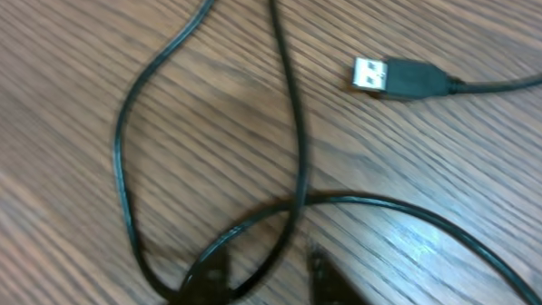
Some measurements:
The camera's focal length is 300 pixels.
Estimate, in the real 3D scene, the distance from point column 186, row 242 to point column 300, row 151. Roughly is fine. Just about 3 inches.
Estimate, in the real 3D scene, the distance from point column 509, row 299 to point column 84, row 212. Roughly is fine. Just about 8 inches.
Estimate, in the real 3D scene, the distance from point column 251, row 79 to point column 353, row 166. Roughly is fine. Just about 3 inches.
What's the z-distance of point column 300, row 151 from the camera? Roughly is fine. The camera is 6 inches from point column 300, row 151.
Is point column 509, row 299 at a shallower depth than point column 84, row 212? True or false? True.
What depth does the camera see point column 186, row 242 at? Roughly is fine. Its depth is about 6 inches.
